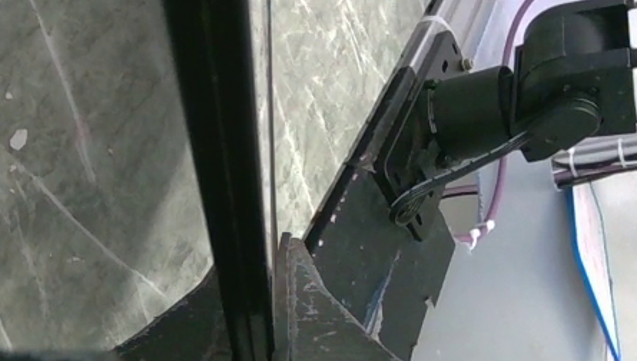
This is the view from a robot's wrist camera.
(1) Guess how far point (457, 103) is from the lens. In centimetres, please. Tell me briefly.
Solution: 44.1 cm or so.
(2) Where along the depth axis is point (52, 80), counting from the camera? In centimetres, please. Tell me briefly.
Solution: 22.5 cm, roughly.
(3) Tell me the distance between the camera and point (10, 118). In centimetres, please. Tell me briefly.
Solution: Looks like 20.9 cm.
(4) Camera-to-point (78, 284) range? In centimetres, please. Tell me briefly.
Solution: 22.0 cm, roughly.
